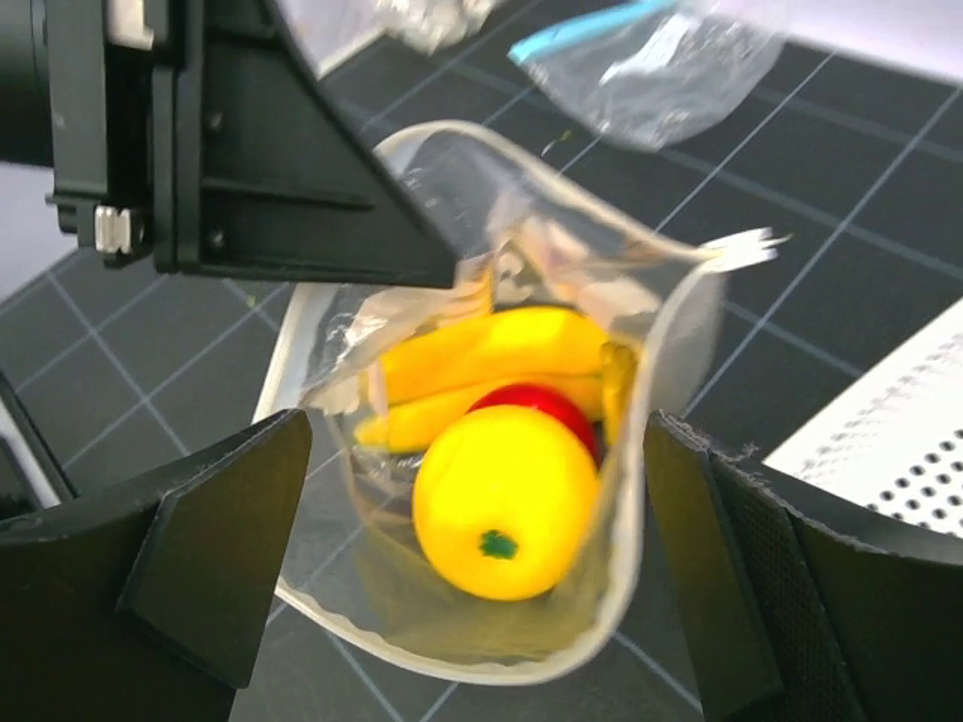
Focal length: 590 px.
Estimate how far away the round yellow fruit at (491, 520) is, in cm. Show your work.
Real size ≈ 8.2 cm
Opposite edges: (454, 584), (554, 417)
Apparent size = √((554 − 454)² + (584 − 417)²) = 195 px
Depth = focal length × real size / apparent size = 590 × 8.2 / 195 = 24.8 cm
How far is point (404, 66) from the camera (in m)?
0.63
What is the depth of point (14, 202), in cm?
54.7
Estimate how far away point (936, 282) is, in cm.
38.3
